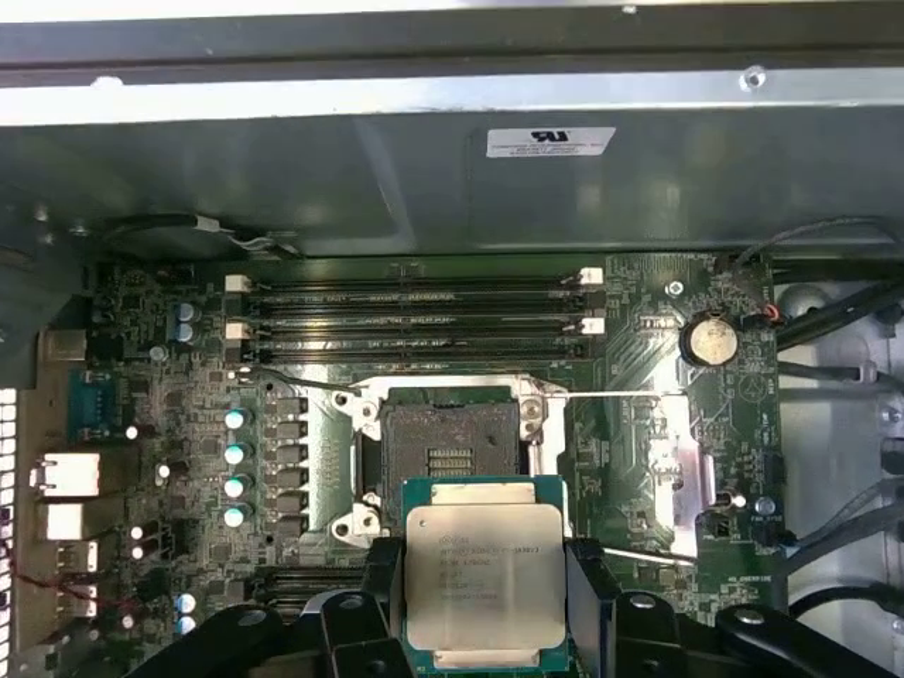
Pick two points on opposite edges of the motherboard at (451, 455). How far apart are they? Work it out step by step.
Real size ≈ 30.1 cm
Endpoints: (43, 468), (777, 446)
Size in the image = √((777 - 43)² + (468 - 446)²) = 734 px
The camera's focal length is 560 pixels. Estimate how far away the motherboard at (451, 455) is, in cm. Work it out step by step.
Depth = focal length · real size / size in the image = 560 · 30.1 / 734 = 23.0 cm
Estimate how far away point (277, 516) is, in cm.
24.1
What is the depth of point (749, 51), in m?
0.098
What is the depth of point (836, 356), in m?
0.258
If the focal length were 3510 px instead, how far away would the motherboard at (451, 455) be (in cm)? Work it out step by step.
Depth = focal length · real size / size in the image = 3510 · 30.1 / 734 = 143.9 cm
